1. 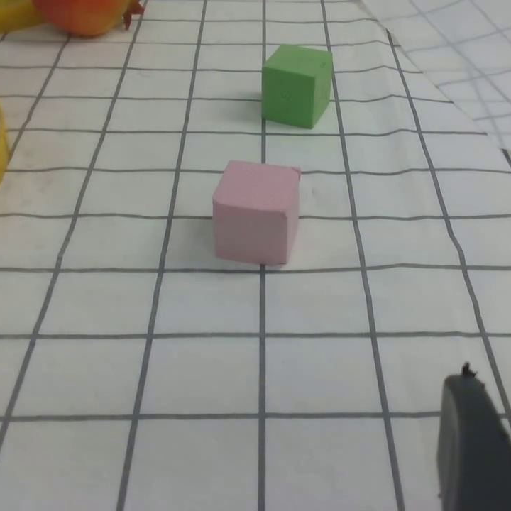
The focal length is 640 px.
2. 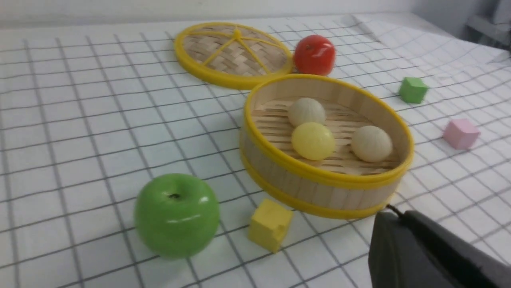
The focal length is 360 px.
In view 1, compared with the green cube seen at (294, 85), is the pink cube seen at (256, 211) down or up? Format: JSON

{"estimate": "down"}

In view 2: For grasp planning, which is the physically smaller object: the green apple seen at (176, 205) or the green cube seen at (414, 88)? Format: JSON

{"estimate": "green cube"}

